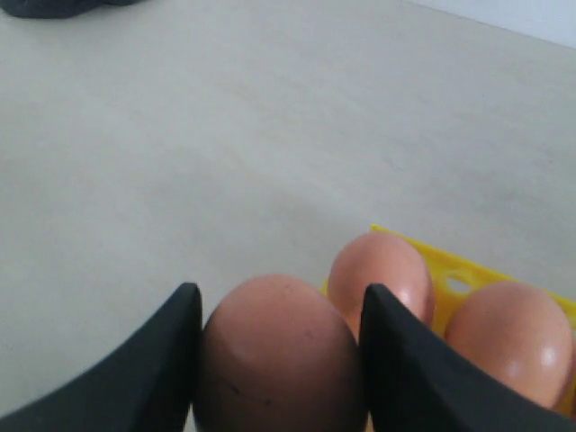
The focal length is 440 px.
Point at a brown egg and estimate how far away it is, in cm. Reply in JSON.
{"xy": [281, 371], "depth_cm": 9.1}
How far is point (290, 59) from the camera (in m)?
0.464
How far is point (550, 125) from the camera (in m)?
0.368
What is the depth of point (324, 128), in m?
0.368
